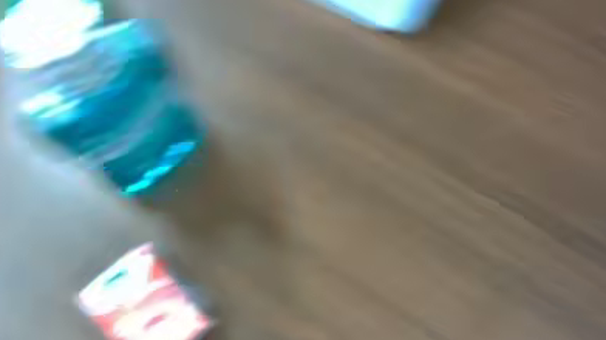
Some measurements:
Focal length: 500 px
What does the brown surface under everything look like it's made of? It looks like wood, or something with a wood-grain finish.
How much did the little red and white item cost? I can't tell its price from the photo.
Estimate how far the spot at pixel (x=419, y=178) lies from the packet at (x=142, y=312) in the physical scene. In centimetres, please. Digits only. 20.6
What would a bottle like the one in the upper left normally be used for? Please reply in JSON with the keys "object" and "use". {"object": "bottle", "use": "holding and pouring liquid"}
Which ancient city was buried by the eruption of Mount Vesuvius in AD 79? Pompeii was buried by that eruption, along with nearby towns such as Herculaneum.
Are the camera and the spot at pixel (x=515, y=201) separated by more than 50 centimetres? No
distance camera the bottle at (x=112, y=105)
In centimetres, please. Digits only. 22.8
